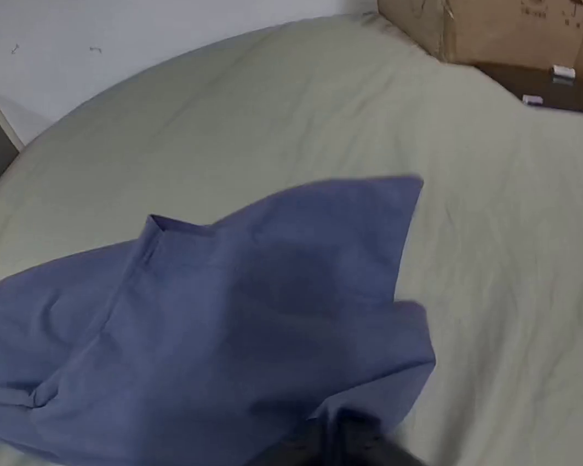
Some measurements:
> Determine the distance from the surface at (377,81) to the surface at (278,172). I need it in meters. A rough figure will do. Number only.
0.21
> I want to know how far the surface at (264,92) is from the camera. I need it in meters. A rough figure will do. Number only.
0.41
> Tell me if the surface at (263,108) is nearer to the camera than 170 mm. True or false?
false
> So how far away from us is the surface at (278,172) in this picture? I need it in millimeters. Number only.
263
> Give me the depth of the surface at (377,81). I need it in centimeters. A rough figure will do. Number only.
37
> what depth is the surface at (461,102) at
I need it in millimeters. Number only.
304
